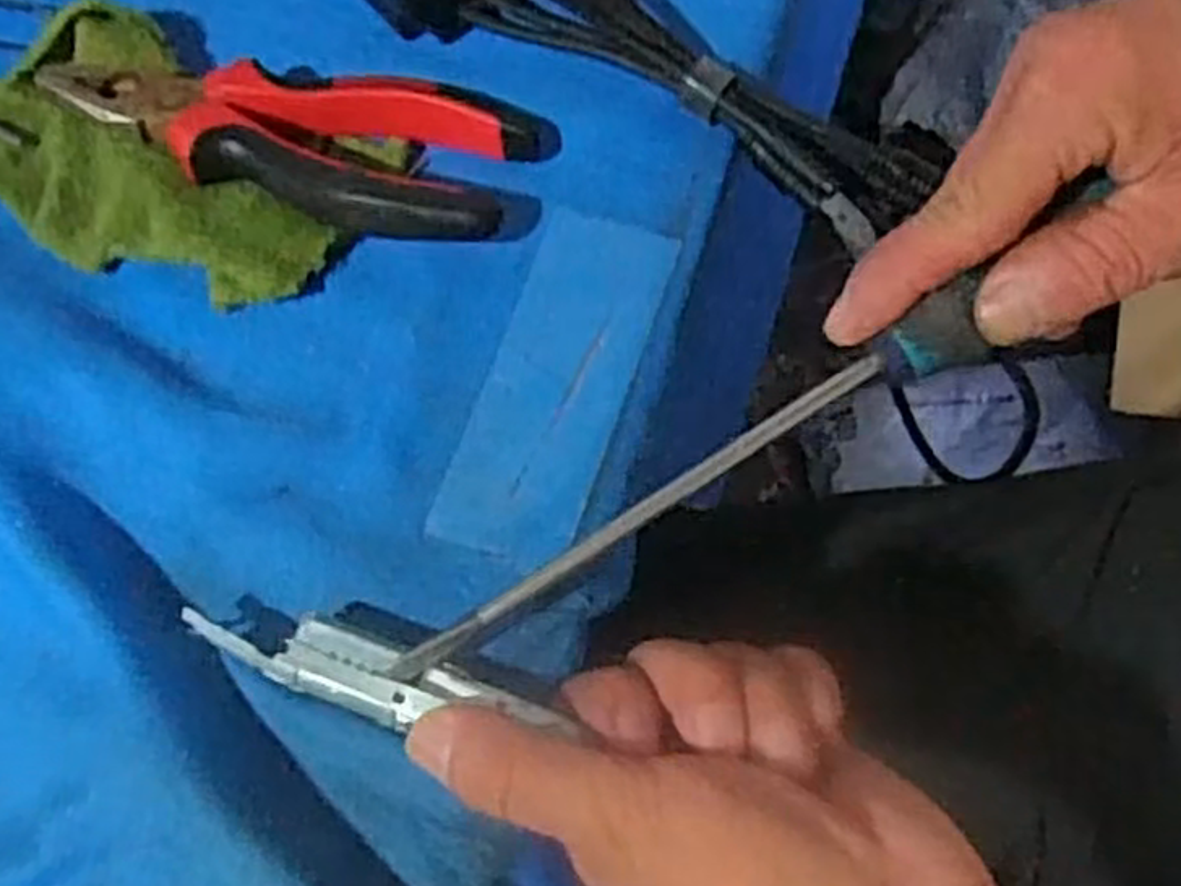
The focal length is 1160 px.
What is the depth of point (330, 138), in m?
0.348
